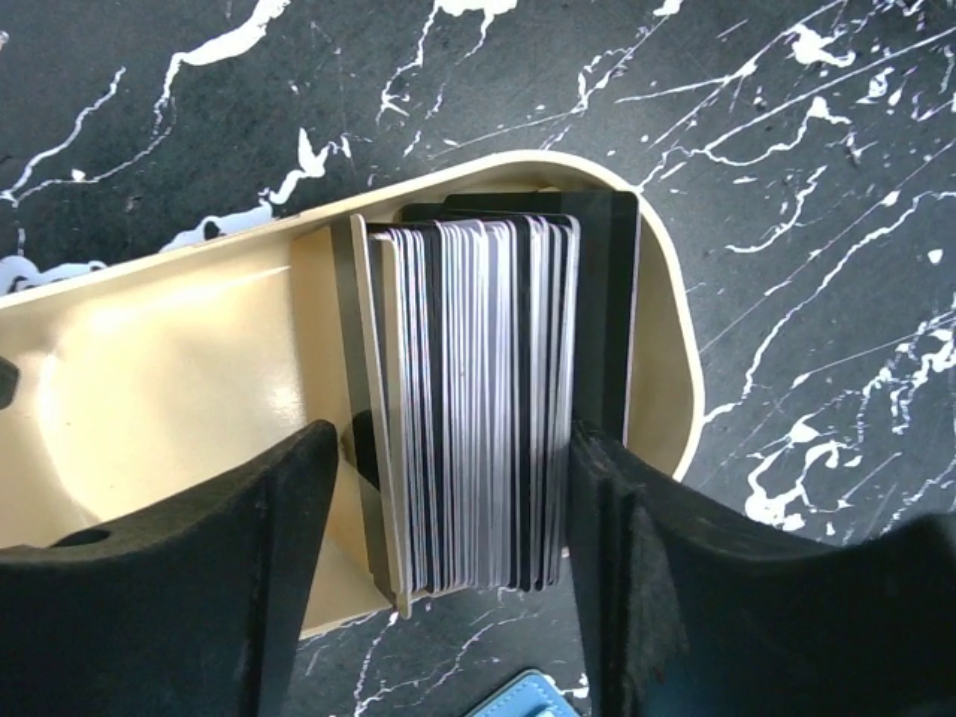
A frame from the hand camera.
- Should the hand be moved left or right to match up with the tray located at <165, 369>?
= left
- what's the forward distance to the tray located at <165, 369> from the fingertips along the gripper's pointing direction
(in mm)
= 30
